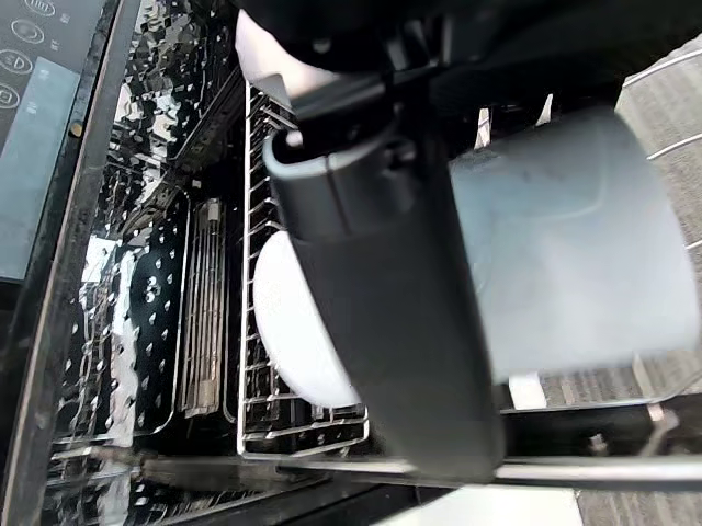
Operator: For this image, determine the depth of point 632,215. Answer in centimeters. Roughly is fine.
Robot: Roughly 7 cm.
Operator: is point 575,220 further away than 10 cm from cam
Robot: No
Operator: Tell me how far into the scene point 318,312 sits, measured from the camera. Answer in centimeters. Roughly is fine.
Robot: Its depth is about 6 cm.
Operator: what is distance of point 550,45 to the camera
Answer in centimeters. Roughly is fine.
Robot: It's 5 cm away.
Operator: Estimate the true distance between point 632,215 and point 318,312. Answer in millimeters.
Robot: I'd say 65 mm.
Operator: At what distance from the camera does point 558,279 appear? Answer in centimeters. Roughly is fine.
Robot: Roughly 7 cm.
